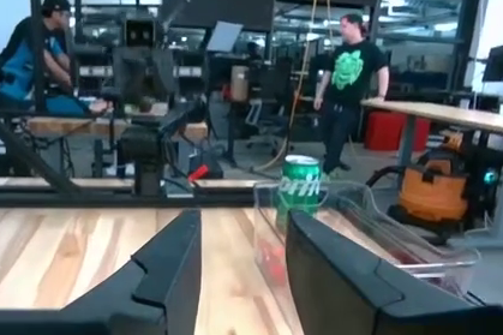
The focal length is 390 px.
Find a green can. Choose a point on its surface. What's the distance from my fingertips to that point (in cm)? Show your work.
Where the fingertips would meet: at (254, 231), depth ≈ 10.9 cm
Green can: at (301, 171), depth ≈ 61.0 cm
Ahead = object depth - fingertip depth = 61.0 - 10.9 = 50.1 cm
Right of the fingertips ≈ 12.2 cm
Down from the fingertips ≈ -0.8 cm
Straight-line distance = √(ahead² + right² + down²) = √(50.1² + 12.2² + (-0.8)²) = 51.6 cm
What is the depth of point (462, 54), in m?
4.743
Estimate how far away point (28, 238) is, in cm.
57.9
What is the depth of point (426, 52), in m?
4.830
